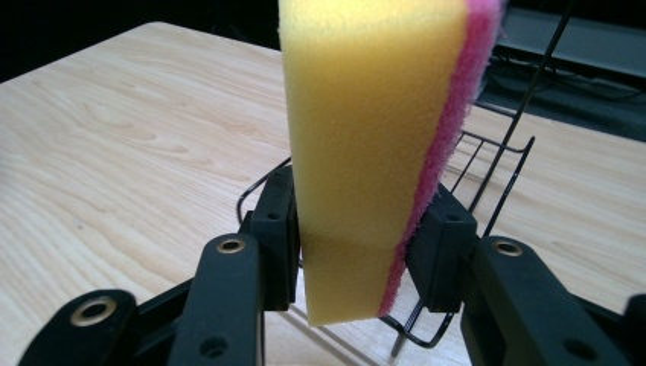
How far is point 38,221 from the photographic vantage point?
286mm

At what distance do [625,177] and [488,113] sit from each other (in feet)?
0.45

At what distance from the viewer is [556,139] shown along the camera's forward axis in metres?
0.34

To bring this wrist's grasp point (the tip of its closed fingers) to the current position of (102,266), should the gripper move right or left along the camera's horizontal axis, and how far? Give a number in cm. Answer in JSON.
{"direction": "left", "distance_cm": 17.7}

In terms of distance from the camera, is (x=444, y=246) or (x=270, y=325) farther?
(x=270, y=325)

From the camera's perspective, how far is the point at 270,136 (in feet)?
1.17

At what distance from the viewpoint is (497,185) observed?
0.972ft

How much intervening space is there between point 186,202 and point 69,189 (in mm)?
121

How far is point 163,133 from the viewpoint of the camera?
0.37m

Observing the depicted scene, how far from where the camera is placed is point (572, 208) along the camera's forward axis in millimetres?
275

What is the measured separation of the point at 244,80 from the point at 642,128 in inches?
65.88

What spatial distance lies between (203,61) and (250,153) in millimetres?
235

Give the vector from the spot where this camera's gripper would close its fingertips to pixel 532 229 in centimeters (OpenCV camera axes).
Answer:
(15.8, 3.1, 15.0)

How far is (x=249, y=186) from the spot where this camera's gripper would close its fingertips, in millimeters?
208

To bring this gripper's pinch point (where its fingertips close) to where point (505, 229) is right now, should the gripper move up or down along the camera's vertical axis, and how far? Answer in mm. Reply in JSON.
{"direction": "down", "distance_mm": 31}

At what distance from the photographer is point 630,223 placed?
0.863ft

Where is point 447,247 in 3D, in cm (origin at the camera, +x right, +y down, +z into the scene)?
(2.7, 1.4, 7.2)

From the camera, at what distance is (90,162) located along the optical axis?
33.9 centimetres

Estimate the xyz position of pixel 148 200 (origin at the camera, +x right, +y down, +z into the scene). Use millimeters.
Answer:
(-157, 16, 298)

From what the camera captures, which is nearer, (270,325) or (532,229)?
(270,325)

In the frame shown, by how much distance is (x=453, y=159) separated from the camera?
324 millimetres

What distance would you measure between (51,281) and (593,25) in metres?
1.65

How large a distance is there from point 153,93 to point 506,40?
4.657 feet

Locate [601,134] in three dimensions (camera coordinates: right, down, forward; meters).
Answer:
(0.291, -0.050, 0.343)

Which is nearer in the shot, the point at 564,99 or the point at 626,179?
the point at 626,179

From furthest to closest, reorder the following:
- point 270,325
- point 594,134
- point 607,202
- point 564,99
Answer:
point 564,99 > point 594,134 > point 607,202 > point 270,325

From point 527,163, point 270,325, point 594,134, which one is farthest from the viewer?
point 594,134
